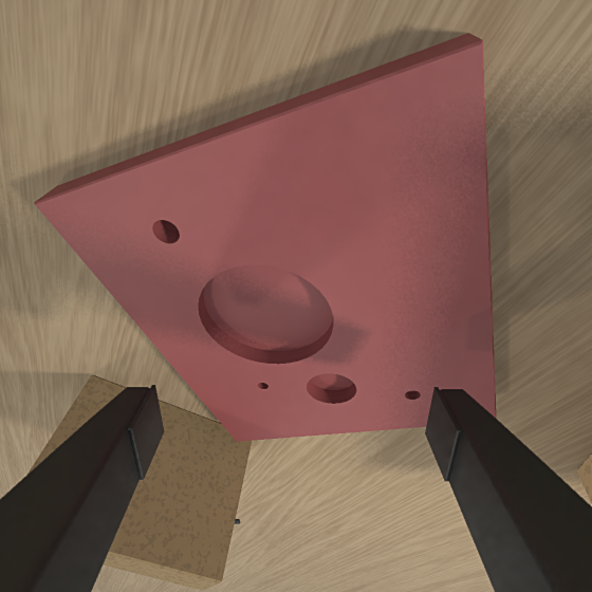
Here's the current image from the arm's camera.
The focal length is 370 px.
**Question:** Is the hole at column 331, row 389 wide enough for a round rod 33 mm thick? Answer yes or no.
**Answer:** No.

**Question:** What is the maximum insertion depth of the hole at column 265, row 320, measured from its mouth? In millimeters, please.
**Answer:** 6

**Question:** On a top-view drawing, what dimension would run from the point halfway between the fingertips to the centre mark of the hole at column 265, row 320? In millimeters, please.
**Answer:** 15

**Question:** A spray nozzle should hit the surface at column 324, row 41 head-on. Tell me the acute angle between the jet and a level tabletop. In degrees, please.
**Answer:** 90

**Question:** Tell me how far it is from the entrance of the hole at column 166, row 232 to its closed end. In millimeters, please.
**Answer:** 7

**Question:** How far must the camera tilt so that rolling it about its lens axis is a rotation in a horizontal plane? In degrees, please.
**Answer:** 41

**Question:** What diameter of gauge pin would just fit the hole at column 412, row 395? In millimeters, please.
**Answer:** 6

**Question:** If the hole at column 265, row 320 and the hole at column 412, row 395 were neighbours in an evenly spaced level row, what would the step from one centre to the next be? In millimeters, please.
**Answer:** 64

